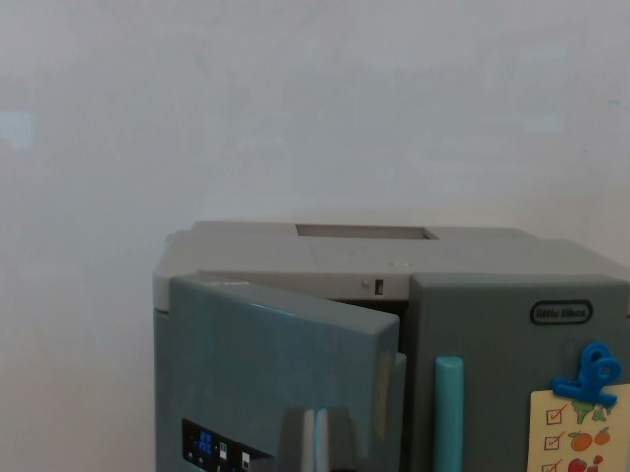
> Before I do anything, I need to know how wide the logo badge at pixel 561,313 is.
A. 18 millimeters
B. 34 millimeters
A
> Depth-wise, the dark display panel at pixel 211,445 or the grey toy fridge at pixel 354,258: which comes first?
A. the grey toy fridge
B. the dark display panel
B
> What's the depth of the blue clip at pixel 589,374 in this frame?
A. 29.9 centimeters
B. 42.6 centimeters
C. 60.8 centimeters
B
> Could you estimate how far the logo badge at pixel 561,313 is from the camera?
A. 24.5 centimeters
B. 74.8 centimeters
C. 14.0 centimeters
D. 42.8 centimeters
D
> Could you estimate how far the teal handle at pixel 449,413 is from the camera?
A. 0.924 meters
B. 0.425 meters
B
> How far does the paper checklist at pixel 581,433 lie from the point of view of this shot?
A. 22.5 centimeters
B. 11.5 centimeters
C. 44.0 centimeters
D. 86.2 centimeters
C
